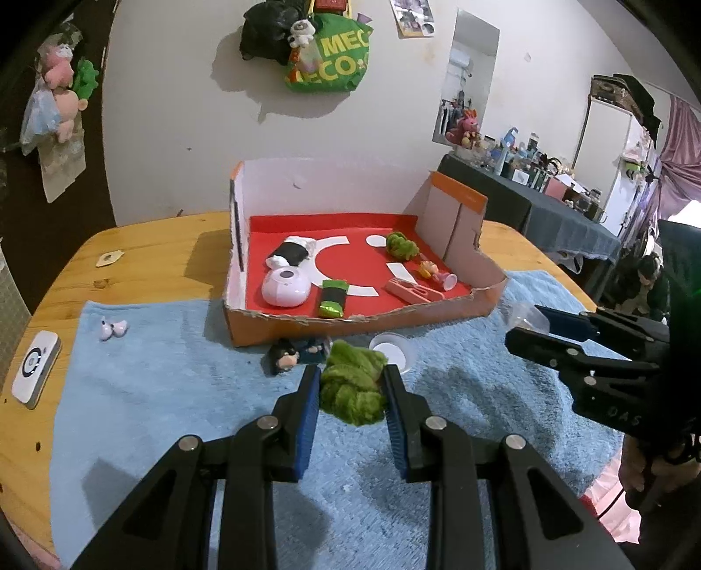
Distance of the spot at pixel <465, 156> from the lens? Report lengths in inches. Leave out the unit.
46.5

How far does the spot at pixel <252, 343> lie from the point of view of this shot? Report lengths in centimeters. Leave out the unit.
20.9

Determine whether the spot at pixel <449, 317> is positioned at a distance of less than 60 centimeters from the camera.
Yes.

